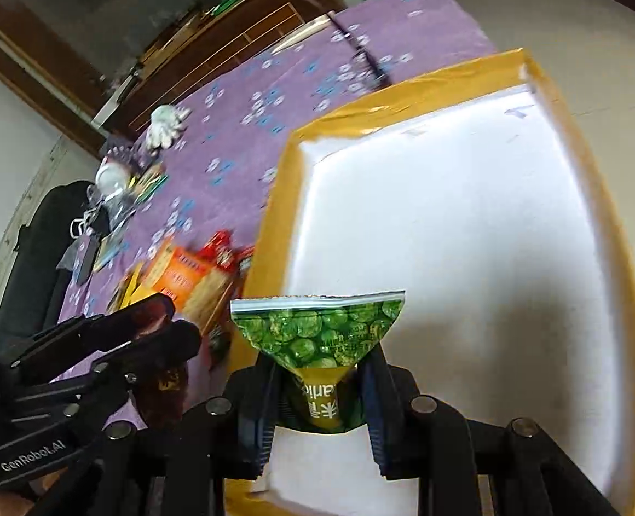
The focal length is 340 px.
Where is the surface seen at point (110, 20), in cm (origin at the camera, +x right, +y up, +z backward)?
(-102.0, 115.6, -110.2)

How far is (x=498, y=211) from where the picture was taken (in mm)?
192

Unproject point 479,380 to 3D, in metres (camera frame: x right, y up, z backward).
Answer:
(0.086, -0.065, -0.155)

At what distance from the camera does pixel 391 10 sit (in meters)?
0.428

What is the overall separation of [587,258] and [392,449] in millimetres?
160

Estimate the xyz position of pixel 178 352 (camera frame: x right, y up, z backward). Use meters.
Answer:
(-0.062, -0.042, -0.137)

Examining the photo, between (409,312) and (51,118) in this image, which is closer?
(409,312)

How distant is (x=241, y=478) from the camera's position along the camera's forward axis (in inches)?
2.54

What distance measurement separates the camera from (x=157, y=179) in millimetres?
559

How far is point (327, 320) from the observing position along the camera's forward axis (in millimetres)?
98

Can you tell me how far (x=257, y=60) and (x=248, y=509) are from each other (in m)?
0.702

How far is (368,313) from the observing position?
10.0 centimetres

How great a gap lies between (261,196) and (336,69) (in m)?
0.221

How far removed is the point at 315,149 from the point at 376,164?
7.1 cm

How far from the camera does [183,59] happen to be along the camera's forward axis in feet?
3.532

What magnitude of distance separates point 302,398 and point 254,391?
0.021 metres

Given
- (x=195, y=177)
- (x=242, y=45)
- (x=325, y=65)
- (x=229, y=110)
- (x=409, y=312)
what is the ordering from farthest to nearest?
(x=242, y=45)
(x=229, y=110)
(x=195, y=177)
(x=325, y=65)
(x=409, y=312)

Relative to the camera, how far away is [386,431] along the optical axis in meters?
0.071

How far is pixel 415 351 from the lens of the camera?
0.608ft

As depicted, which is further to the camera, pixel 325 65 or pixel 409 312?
pixel 325 65

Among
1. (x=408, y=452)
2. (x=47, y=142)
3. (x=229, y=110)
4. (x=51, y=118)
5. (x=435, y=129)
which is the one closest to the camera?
(x=408, y=452)

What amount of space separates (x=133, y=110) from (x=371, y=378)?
63.59 inches

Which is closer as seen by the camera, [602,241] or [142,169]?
[602,241]
